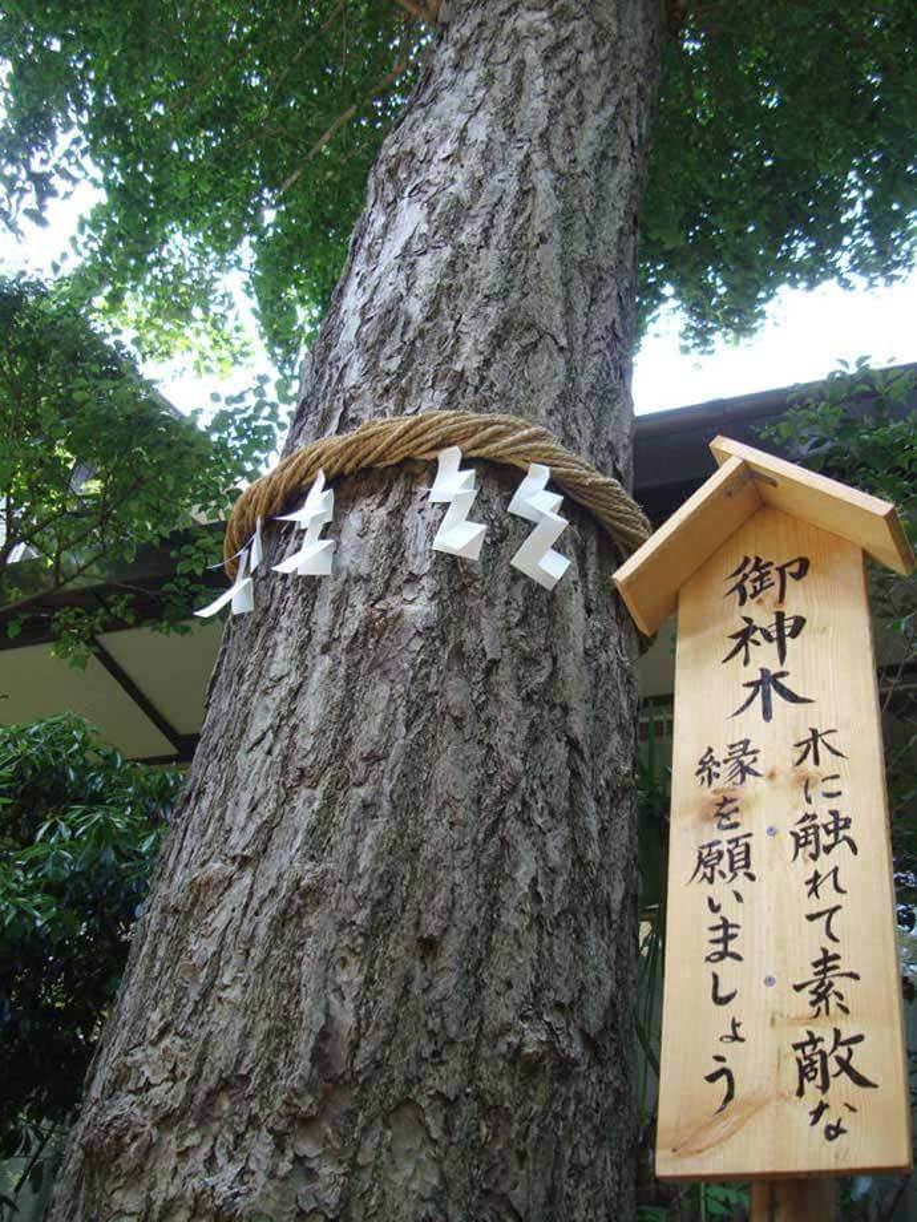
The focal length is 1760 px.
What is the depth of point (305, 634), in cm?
343.4
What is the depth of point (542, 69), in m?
4.510
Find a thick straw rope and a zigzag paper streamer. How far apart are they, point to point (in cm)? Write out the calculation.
Thick straw rope: at (427, 444), depth ≈ 353.8 cm
Zigzag paper streamer: at (544, 530), depth ≈ 347.4 cm
Offset in the image plane ≈ 29.1 cm
Depth offset = 353.8 - 347.4 = 6.4 cm
Total distance = sqrt(offset in the image plane^2 + depth offset^2) = sqrt(29.1^2 + 6.4^2) = 29.8 cm
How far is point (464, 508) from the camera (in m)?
3.449
